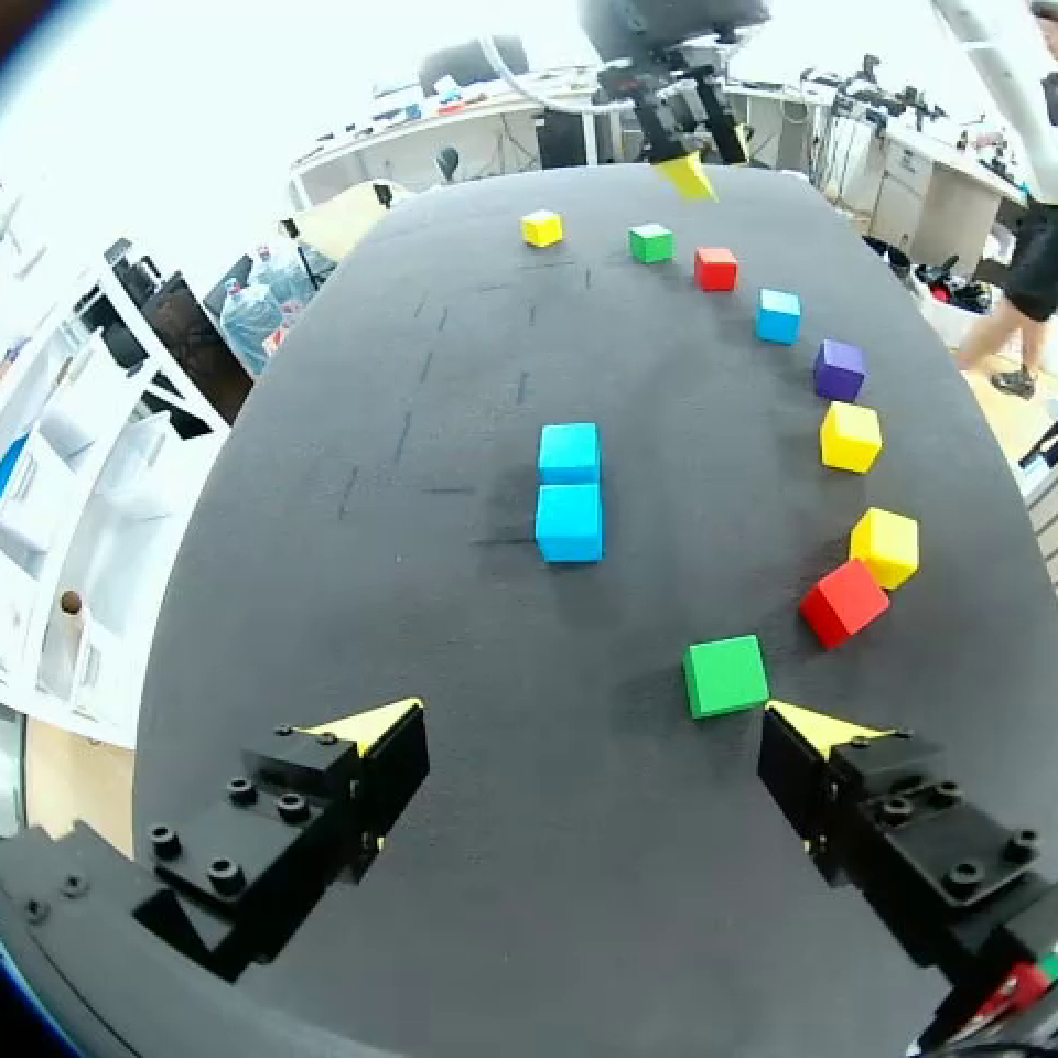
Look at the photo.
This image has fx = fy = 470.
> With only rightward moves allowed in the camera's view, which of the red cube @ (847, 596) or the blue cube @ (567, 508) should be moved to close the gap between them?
the blue cube
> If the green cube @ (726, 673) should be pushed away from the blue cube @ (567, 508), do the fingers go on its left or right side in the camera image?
left
